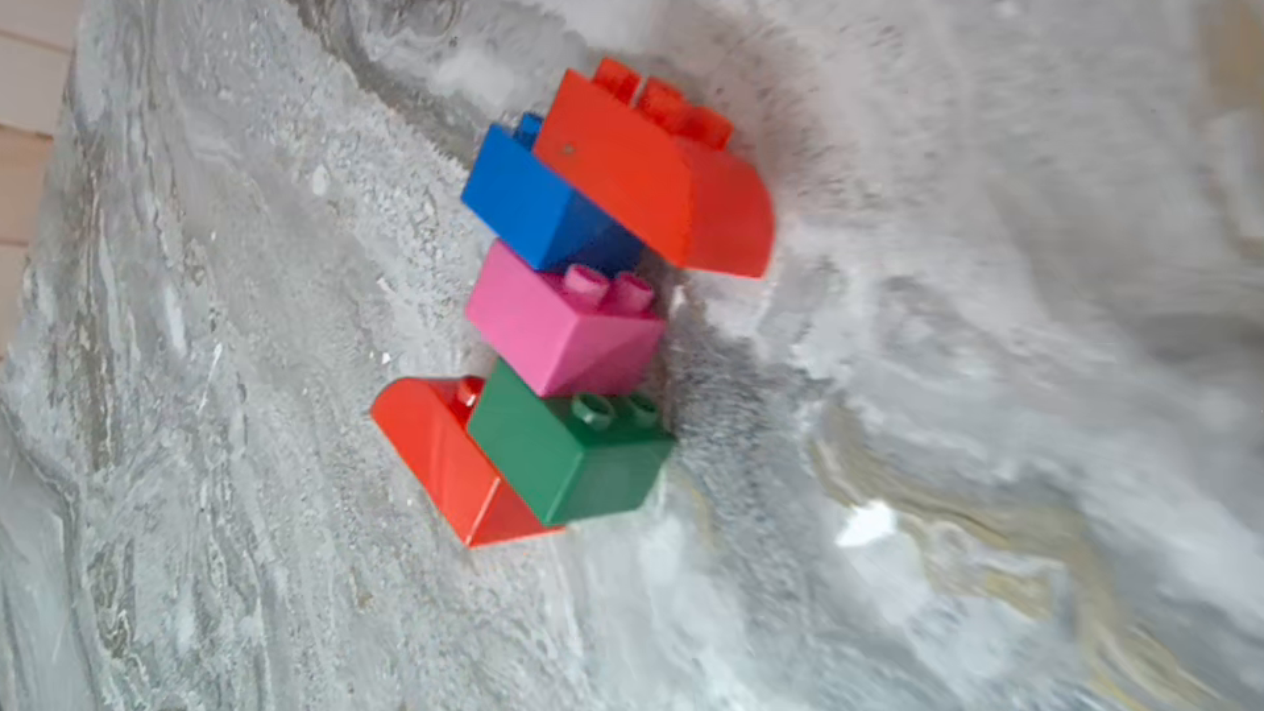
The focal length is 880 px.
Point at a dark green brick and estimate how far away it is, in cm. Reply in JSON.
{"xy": [581, 450], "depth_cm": 17.6}
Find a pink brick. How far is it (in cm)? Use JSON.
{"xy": [574, 325], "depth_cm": 17.8}
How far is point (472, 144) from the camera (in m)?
0.253
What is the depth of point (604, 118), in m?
0.176
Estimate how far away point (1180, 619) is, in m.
0.136
